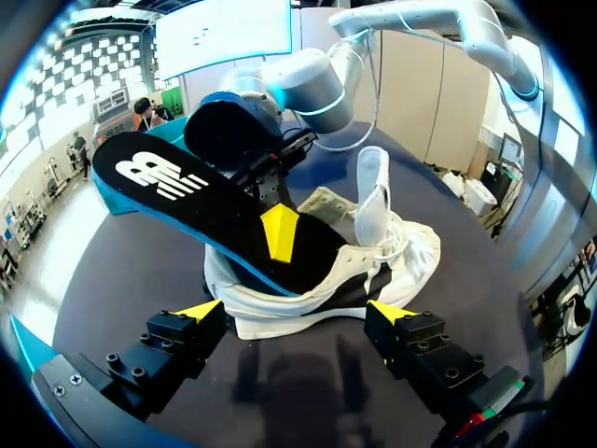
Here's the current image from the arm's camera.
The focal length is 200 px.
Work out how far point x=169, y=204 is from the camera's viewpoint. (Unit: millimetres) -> Roughly 84 mm from the viewpoint.
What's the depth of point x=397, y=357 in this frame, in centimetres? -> I'd say 6.5 cm.
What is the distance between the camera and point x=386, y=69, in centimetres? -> Maybe 137.3 cm.
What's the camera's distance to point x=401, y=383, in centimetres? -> Roughly 13.9 cm from the viewpoint.
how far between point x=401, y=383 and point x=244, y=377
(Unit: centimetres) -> Approximately 16.7 cm.
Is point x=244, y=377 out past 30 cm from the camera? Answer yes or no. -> no
